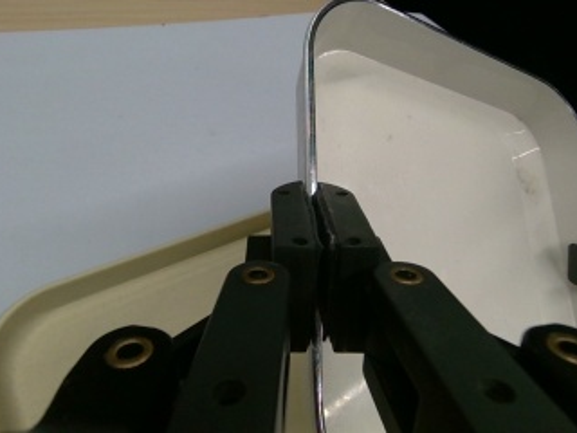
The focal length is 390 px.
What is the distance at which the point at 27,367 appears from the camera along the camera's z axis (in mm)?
157

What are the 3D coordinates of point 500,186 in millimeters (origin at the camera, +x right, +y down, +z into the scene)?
(105, -15, 195)

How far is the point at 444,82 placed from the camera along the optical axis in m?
0.198

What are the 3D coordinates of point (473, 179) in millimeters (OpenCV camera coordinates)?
(89, -18, 189)

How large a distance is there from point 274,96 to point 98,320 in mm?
224

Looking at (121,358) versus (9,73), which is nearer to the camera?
(121,358)

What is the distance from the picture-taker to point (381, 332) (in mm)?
75

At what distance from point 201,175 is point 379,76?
0.124 metres

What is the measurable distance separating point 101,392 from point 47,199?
19.0 centimetres

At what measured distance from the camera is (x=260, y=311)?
0.211ft

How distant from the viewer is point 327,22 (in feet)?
0.550

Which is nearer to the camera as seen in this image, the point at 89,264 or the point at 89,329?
the point at 89,329

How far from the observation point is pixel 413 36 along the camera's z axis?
0.181 meters

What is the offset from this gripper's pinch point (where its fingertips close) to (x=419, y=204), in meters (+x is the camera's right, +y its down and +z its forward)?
(0.049, -0.012, 0.060)

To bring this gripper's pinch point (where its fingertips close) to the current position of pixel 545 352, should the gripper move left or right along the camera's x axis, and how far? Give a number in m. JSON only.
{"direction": "right", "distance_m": 0.031}

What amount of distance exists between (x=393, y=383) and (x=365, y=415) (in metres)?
0.055

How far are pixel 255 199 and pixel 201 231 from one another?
5.2cm

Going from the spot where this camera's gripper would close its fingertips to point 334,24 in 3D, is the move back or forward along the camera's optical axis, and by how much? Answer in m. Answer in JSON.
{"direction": "forward", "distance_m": 0.058}

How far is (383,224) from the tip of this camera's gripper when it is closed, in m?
0.060

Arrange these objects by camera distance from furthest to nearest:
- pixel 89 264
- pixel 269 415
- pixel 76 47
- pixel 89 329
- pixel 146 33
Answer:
pixel 146 33
pixel 76 47
pixel 89 264
pixel 89 329
pixel 269 415

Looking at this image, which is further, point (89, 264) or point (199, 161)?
point (199, 161)

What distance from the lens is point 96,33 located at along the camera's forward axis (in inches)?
11.93

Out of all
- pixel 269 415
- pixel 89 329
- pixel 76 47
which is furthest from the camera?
pixel 76 47

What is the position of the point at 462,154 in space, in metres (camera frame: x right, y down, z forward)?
(0.084, -0.030, 0.189)

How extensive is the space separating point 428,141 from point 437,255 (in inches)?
2.10

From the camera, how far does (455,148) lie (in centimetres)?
18.8

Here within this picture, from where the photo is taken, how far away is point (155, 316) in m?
0.186
